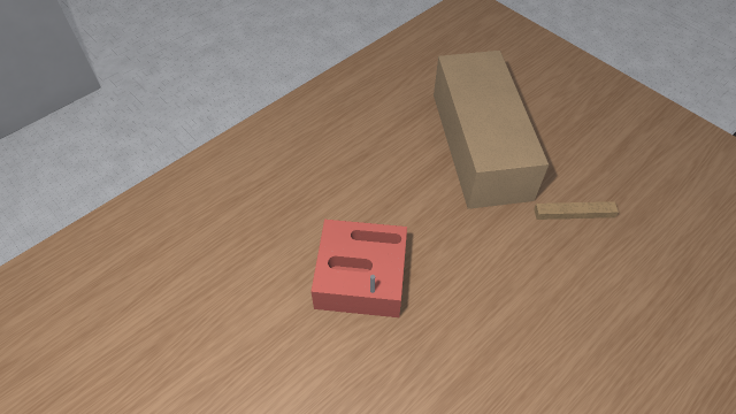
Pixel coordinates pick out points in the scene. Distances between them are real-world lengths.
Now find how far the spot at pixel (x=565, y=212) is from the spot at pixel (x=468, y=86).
251 millimeters.

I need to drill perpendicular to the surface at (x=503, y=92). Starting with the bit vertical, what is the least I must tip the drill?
0°.

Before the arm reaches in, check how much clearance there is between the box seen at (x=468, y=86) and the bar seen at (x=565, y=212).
14 millimeters.

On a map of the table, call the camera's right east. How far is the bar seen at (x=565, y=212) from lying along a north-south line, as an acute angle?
88°.

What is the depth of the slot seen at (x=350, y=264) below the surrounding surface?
28 millimeters.

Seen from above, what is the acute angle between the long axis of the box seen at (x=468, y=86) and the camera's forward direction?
8°.

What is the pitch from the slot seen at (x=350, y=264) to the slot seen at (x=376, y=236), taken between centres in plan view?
57 millimeters.

